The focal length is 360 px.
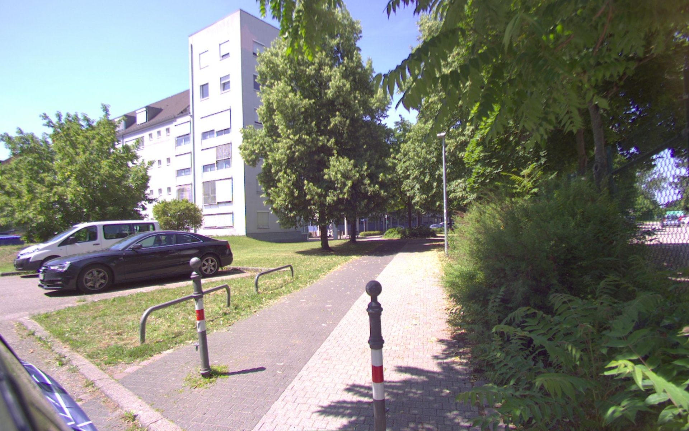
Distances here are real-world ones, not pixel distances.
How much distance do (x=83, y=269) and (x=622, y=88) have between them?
9.63 meters

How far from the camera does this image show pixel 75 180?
1967 centimetres

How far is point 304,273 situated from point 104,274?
15.7 feet

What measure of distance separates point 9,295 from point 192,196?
27923 mm

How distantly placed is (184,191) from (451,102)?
37.8 m

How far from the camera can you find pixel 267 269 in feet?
34.8

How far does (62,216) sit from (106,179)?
341 cm

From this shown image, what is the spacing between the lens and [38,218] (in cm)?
1813

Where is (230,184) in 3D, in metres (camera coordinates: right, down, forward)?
(-9.74, -2.56, 32.19)

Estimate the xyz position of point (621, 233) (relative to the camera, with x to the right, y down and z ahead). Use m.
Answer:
(2.53, 0.17, 3.20)

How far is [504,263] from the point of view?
3558 millimetres

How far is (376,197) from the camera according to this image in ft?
54.9

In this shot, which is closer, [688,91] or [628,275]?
[688,91]

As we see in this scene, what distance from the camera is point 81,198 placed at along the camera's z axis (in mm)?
19917

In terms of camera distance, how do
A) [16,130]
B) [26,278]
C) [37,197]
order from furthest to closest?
[16,130] > [37,197] > [26,278]

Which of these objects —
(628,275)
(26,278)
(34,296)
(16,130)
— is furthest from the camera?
(16,130)

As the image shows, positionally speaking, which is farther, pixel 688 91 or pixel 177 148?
pixel 177 148

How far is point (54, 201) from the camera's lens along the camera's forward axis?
64.0 ft

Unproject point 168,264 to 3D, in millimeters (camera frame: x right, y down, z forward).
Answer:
(-4441, 1258, 9331)

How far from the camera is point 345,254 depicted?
1738 centimetres

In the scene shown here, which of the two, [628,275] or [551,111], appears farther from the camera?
[628,275]

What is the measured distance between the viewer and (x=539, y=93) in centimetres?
199

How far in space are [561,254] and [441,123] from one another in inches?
81.3
